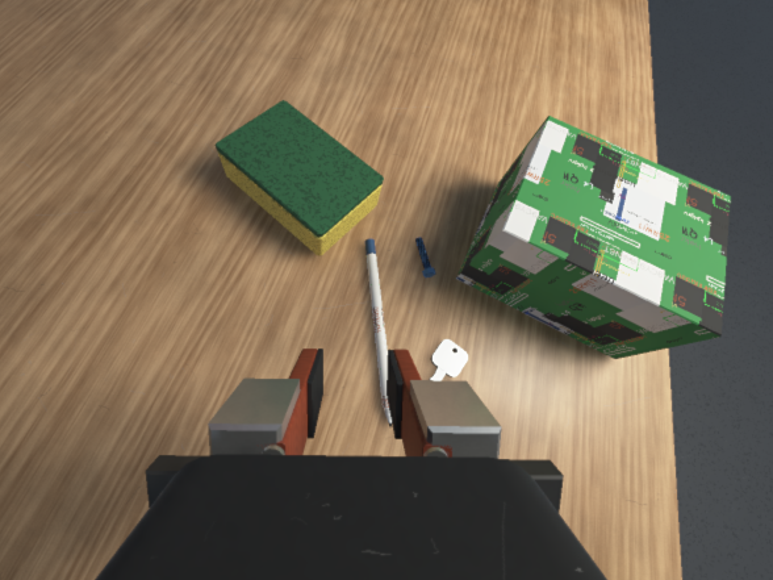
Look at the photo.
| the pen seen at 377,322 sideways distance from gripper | 0.016 m to the right |
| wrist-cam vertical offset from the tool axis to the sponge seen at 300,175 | 0.101 m up |
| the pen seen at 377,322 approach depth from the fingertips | 0.103 m |
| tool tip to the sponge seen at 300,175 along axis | 0.127 m |
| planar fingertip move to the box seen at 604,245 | 0.152 m to the right, then 0.051 m up |
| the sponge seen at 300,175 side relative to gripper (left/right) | left |
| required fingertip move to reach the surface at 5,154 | 0.285 m to the left, then 0.122 m up, then 0.152 m forward |
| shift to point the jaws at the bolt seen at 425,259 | 0.055 m to the right, then 0.037 m up |
